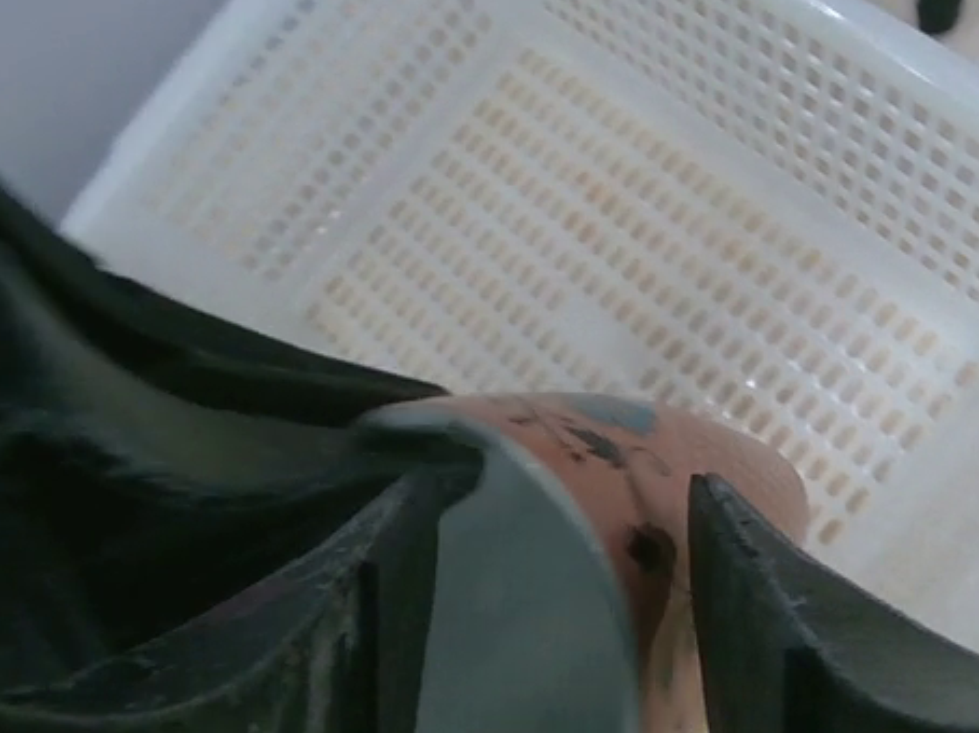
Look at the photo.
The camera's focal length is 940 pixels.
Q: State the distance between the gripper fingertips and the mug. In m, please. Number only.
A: 0.034
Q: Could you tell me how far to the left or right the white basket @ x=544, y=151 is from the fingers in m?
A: left: 0.015
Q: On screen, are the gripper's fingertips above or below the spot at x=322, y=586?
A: above
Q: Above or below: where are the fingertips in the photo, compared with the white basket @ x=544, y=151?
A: below
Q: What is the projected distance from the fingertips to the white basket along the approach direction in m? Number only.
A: 0.272
